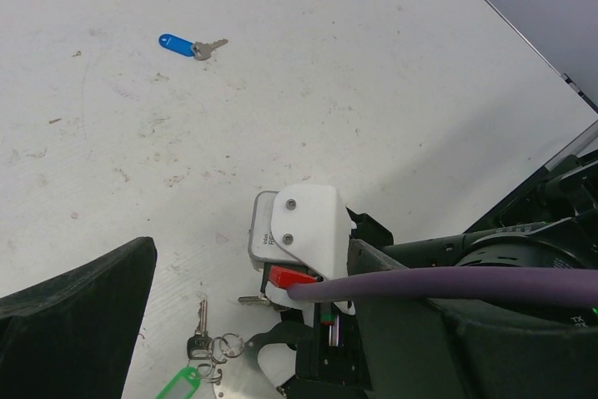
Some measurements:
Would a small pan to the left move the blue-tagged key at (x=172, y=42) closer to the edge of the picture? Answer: No.
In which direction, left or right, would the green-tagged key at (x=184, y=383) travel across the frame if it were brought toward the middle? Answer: Right.
